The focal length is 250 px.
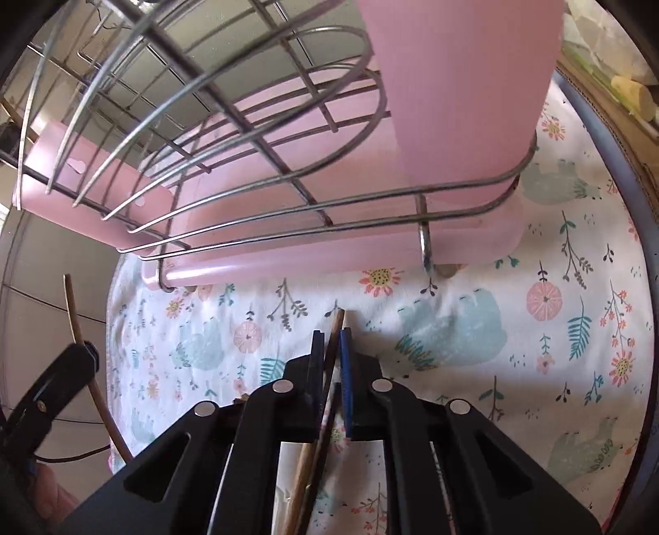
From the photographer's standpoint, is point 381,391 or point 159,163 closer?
point 381,391

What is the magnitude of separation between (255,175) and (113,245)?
123mm

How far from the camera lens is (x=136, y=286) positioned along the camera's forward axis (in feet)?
0.72

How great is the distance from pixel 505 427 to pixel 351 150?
5.41 inches

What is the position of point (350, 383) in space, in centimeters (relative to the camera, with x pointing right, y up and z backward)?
(0.7, -4.0, -8.4)

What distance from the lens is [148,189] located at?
0.07m

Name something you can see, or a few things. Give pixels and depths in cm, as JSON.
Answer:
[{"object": "dish rack", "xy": [255, 230], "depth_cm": 12.4}]

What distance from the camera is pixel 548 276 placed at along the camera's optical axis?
97 mm

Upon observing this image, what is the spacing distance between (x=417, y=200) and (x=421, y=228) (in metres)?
0.01

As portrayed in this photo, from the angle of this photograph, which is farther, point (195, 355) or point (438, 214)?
point (195, 355)

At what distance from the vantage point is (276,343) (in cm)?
14.1

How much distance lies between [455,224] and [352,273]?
6.4 cm

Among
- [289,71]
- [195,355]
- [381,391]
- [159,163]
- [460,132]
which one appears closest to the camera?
[460,132]

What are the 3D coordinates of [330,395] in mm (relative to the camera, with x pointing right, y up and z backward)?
(0, -63, -119)

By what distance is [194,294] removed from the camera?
0.18 meters

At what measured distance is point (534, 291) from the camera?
9.8cm

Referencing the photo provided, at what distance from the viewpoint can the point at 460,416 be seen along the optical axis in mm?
62

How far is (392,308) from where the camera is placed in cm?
12.5
